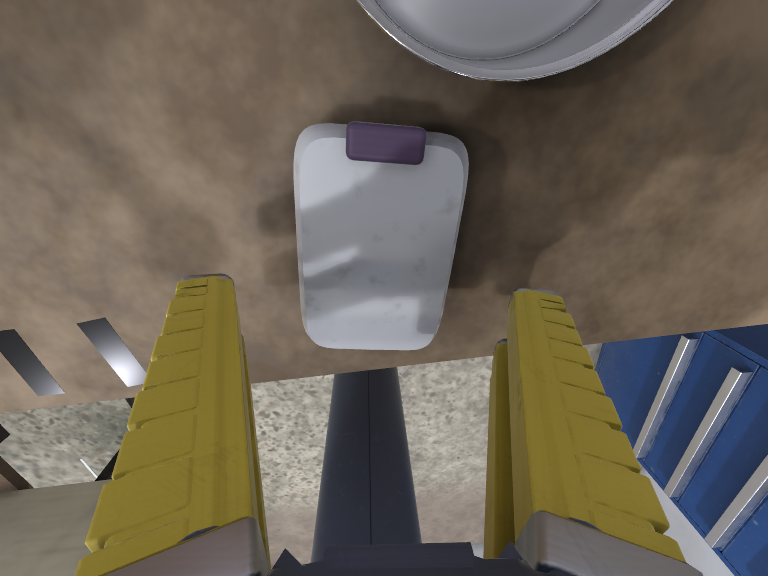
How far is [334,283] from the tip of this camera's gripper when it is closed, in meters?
0.027

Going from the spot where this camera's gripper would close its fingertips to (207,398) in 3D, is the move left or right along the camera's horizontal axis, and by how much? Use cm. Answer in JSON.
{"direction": "left", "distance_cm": 3.8}

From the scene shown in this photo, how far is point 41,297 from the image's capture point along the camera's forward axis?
18.1 cm

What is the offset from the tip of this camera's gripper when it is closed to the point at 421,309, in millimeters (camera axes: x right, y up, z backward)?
(24, 4, -12)

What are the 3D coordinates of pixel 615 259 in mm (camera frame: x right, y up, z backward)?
(146, 18, -191)

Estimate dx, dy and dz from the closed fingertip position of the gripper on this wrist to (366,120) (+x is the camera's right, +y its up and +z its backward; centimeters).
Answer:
(-0.5, 9.7, -0.3)

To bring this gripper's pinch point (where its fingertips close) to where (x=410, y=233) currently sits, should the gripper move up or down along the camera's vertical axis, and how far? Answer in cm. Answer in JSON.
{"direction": "up", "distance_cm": 4.0}

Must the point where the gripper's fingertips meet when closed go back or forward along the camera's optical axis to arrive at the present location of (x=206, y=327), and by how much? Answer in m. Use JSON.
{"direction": "back", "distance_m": 0.051}

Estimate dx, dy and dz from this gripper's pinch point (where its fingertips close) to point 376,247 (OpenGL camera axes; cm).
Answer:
(0.1, 3.4, 0.5)

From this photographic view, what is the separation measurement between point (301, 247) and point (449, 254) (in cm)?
7.0

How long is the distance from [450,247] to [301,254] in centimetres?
7.0

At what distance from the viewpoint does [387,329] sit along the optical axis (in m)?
0.162

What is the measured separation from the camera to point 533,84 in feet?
0.479

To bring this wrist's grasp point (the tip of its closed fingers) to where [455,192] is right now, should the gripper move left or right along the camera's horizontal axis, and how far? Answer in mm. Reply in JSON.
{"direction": "right", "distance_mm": 35}

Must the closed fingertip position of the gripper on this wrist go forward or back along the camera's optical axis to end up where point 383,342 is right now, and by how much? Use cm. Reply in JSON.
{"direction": "forward", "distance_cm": 2.0}

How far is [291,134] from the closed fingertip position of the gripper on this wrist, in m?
0.100

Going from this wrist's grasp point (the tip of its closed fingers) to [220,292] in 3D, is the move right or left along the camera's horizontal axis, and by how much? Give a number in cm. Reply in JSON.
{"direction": "left", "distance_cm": 5.8}

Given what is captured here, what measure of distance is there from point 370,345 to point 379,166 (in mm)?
92

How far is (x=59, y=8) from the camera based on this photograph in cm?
12.4

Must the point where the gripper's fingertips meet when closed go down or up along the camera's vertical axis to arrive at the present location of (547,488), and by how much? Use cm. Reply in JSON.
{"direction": "down", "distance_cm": 2.5}
